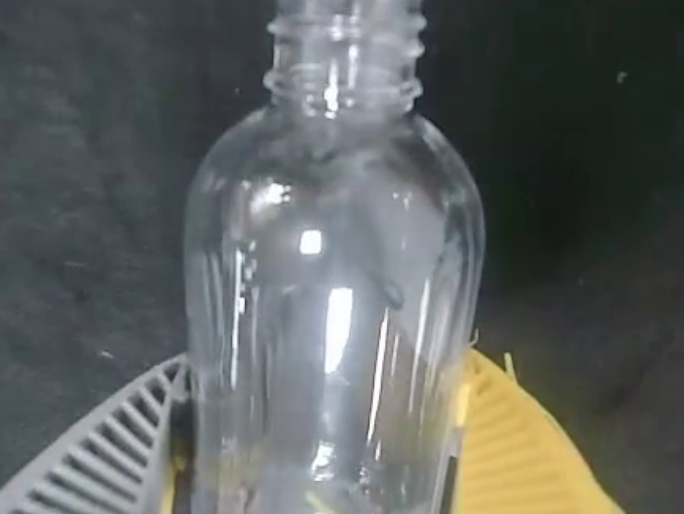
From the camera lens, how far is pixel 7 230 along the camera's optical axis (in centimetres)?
12.3

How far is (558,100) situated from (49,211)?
89mm

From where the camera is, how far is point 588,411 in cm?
15.6

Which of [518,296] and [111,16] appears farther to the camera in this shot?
[518,296]

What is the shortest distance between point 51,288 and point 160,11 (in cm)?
5.3

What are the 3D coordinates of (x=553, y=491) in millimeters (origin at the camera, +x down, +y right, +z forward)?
(30, 27, 94)

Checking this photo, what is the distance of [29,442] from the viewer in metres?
0.143

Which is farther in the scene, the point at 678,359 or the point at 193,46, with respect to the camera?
the point at 678,359

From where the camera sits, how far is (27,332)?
0.433ft

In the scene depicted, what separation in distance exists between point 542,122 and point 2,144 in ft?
0.299

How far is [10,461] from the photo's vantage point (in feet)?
0.474

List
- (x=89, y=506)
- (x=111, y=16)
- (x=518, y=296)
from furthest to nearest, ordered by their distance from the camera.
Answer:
(x=518, y=296) → (x=111, y=16) → (x=89, y=506)

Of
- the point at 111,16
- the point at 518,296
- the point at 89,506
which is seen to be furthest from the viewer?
the point at 518,296

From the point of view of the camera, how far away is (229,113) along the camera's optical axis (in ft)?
0.393

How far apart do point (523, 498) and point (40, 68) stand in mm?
96

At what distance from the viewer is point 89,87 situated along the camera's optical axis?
115mm

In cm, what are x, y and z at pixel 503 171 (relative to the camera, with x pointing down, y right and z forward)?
(-1.5, 2.8, 12.9)

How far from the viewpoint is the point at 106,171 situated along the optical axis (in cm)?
12.1

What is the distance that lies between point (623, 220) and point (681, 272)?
0.059ft

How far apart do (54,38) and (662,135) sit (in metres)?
0.103

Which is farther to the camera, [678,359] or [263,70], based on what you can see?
[678,359]

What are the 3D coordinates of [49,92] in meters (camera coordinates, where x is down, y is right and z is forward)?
(-0.027, -0.047, 0.114)

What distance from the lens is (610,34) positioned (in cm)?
12.1
